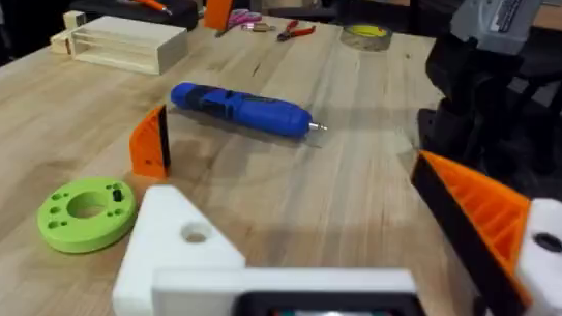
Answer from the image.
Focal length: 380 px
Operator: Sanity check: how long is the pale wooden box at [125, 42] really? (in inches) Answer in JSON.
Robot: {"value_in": 8.5}
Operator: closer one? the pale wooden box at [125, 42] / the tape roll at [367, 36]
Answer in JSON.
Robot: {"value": "pale wooden box"}
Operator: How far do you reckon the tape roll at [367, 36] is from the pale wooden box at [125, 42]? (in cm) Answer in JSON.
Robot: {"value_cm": 48.8}
